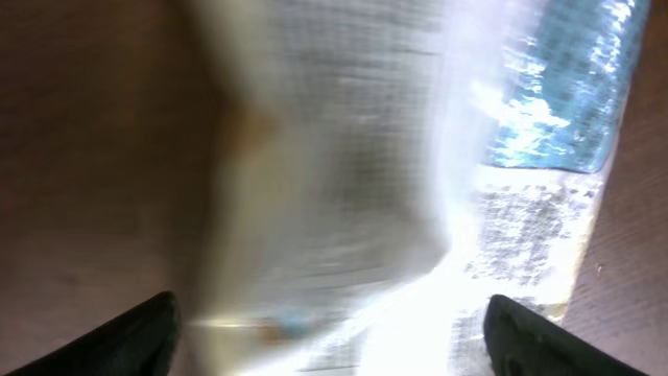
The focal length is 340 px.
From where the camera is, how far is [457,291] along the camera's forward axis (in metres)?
0.143

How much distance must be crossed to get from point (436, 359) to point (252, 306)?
86mm

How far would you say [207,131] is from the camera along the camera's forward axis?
116mm

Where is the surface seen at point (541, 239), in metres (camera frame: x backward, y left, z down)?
(-0.142, -0.089, 0.022)

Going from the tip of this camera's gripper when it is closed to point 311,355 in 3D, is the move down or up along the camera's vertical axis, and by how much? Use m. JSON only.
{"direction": "down", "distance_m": 0.037}

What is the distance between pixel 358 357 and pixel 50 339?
12.2 centimetres

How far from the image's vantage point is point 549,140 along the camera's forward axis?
0.131 metres

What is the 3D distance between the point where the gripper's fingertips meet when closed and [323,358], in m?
0.063

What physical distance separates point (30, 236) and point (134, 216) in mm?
36

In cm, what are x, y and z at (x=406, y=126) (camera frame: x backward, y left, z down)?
(-12.4, -2.8, -2.2)

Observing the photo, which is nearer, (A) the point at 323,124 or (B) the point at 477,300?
(A) the point at 323,124

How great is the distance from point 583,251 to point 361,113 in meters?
0.115

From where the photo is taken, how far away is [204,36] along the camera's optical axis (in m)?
0.109

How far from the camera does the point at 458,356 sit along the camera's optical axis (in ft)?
0.498

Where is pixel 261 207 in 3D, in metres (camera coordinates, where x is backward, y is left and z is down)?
(-0.125, 0.026, 0.008)

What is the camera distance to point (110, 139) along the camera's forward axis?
11.4 cm

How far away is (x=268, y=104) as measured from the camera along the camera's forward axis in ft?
0.383

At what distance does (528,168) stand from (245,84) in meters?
0.112

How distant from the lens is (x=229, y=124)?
0.117 m

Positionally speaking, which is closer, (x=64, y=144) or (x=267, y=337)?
(x=64, y=144)

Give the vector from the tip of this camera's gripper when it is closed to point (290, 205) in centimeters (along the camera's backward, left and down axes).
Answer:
(-3.1, 1.5, -2.8)

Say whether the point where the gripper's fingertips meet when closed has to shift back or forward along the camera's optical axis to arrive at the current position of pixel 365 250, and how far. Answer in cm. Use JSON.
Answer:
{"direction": "forward", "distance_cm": 3.9}

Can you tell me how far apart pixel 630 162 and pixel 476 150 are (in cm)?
6.8

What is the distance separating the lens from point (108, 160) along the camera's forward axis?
0.378ft
